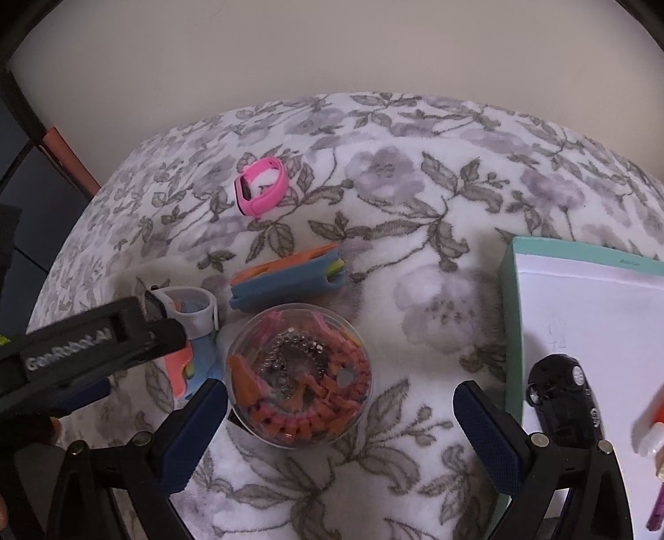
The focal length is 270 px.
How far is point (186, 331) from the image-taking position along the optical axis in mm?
155

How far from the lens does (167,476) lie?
0.159 feet

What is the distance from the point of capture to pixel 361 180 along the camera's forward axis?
0.222 meters

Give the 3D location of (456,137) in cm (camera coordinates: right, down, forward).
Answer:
(12.3, -13.7, 23.2)

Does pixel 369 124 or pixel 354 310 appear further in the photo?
pixel 369 124

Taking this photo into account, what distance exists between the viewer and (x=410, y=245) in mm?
178

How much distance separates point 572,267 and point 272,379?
0.195 meters

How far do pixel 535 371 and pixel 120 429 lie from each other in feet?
1.006

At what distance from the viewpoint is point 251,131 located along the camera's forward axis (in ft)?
1.109

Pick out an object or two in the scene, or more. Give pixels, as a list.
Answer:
- box (600, 308)

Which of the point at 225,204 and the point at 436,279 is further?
the point at 225,204

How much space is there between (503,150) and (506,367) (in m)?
0.206

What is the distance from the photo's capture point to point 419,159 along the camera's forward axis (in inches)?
8.58

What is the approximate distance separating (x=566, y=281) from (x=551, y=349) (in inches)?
2.04

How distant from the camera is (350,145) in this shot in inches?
9.63

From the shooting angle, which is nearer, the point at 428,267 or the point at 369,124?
the point at 428,267

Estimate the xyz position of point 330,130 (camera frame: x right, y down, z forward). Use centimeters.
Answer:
(-0.3, -16.0, 28.4)

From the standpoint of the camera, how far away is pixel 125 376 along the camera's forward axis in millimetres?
180
